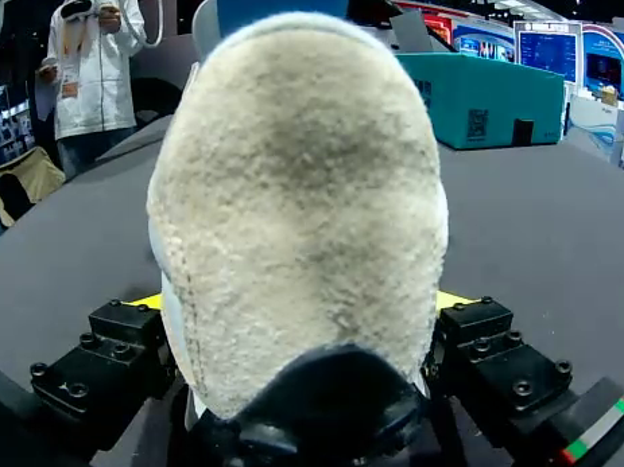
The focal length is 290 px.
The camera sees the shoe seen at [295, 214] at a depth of five centimetres.
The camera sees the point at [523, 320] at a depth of twelve centimetres.
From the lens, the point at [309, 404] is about five centimetres away.
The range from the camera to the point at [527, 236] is eighteen centimetres.
